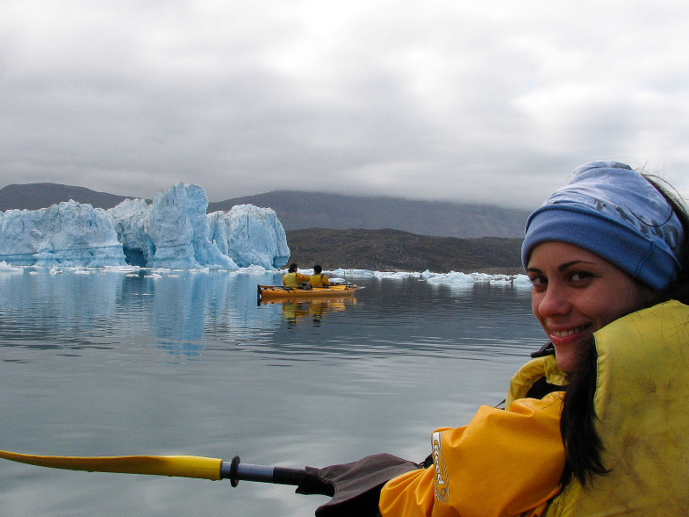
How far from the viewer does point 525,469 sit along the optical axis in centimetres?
107

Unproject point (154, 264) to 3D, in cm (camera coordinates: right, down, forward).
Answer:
(-1265, 42, 3815)

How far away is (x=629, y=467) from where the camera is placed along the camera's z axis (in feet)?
3.35

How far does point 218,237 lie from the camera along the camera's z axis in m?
41.3

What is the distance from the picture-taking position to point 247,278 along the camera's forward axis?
34.7 metres

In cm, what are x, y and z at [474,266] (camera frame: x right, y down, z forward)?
(1710, 106, 7848)

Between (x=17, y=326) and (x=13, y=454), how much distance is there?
7560 mm

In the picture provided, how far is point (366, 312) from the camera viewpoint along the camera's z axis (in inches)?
518

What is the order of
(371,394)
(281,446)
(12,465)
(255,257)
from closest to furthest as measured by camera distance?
(12,465) < (281,446) < (371,394) < (255,257)

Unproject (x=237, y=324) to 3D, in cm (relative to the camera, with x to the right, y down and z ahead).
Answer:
(-191, 117, 1031)

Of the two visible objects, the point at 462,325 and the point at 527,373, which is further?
the point at 462,325

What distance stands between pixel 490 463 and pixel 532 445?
82mm

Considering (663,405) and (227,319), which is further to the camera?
(227,319)

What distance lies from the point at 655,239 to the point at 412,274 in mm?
48967

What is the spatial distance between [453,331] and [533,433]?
29.4ft

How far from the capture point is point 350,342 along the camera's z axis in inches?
323

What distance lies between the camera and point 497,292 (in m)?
24.1

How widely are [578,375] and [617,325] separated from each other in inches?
4.4

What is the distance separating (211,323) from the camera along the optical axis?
33.6ft

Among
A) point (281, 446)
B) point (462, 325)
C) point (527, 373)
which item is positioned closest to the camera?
point (527, 373)

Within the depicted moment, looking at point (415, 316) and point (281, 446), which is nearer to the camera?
point (281, 446)

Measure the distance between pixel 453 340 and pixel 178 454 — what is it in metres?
5.93

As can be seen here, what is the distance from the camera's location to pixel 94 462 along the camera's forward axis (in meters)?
2.22
